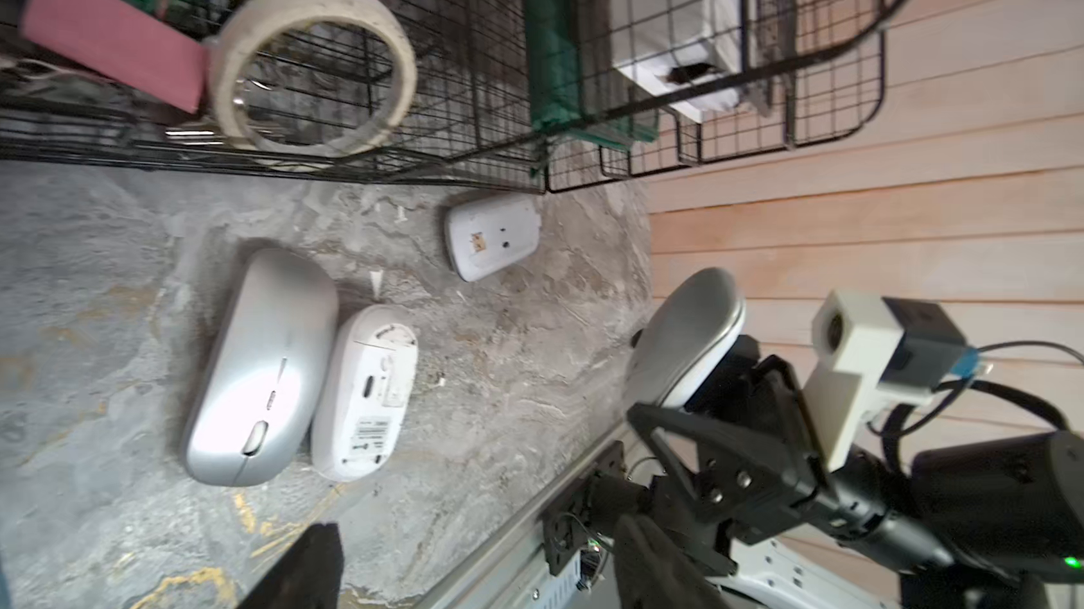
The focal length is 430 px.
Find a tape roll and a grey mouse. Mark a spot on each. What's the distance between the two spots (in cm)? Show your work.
Tape roll: pixel (294, 6), depth ≈ 15.8 cm
Grey mouse: pixel (252, 416), depth ≈ 20.3 cm
Offset across the image ≈ 15.8 cm
Depth offset = 20.3 − 15.8 = 4.5 cm
Straight-line distance = √(offset across the image² + depth offset²) = √(15.8² + 4.5²) = 16.4 cm
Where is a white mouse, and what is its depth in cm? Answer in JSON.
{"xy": [363, 405], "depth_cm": 24.1}
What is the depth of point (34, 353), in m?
0.165
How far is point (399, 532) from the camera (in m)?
0.301
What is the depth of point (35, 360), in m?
0.165
